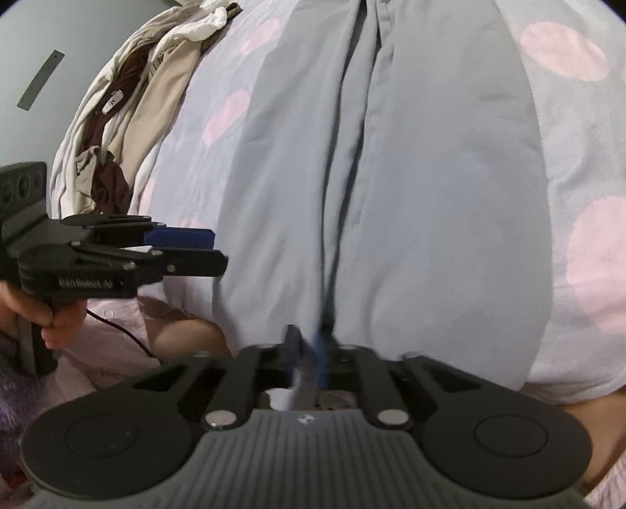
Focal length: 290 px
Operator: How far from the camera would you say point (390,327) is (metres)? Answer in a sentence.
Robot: The depth of point (390,327) is 0.131 metres.
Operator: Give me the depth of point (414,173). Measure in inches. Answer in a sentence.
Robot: The range from the camera to point (414,173) is 5.4 inches.
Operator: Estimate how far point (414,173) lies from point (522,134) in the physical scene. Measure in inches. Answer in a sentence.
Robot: The 3D distance between point (522,134) and point (414,173) comes to 2.4 inches.
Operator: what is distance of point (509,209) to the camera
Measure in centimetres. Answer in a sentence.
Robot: From the viewpoint of this photo, point (509,209) is 10.5 centimetres away.
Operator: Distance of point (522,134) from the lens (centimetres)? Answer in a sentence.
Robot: The z-distance from the camera to point (522,134) is 10.3 centimetres.
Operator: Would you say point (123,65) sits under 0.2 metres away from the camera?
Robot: Nope.
